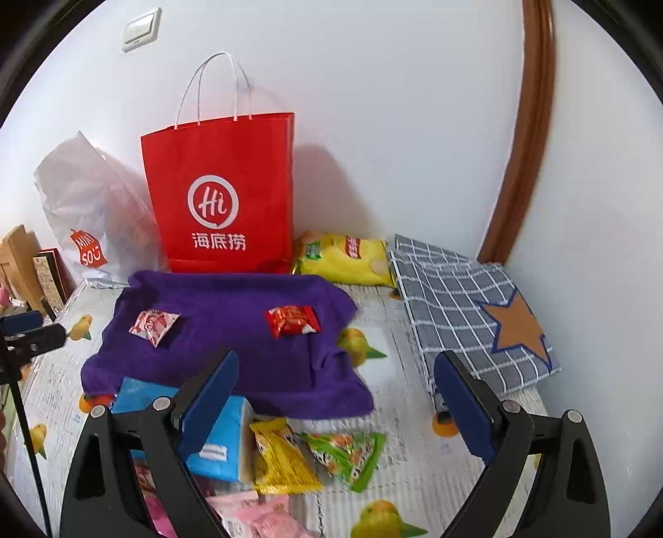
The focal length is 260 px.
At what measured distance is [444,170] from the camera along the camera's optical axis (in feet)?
1.457

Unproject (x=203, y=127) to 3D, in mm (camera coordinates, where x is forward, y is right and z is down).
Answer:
(249, -171, -196)

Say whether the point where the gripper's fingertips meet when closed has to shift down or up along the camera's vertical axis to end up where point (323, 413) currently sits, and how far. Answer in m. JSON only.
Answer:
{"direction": "down", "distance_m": 0.110}

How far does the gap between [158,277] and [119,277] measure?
0.096m

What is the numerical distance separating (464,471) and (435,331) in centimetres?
19.5

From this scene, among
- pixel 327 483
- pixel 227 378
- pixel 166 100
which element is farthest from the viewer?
pixel 166 100

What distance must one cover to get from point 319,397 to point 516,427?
221 millimetres

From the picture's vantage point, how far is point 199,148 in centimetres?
26.7

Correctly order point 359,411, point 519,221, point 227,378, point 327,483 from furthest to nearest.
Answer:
point 519,221
point 359,411
point 327,483
point 227,378

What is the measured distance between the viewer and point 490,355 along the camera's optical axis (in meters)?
0.315

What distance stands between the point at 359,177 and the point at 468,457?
0.475 meters

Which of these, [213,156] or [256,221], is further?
[256,221]

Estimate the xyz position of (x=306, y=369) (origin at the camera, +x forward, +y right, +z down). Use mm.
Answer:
(297, -37, 108)

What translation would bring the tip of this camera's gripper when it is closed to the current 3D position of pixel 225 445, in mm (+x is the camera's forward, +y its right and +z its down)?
(42, -97, 105)

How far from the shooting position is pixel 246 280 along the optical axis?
0.386 meters

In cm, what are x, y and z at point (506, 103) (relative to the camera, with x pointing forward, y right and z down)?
(34.2, 35.0, -37.0)

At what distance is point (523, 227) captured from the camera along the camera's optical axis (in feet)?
1.470

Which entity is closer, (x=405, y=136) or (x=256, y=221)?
(x=256, y=221)

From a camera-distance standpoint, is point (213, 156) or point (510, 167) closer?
point (213, 156)

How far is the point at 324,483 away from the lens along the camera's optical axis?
0.199 meters

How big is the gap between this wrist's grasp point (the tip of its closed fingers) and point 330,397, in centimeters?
14.8

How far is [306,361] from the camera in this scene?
1.008ft

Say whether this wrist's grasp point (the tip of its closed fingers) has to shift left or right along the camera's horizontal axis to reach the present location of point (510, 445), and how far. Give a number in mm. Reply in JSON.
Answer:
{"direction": "right", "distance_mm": 45}

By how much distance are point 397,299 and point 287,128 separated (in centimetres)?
31.2

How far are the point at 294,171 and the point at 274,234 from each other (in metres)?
0.150

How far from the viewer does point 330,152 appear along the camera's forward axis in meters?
0.413

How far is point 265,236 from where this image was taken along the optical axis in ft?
1.173
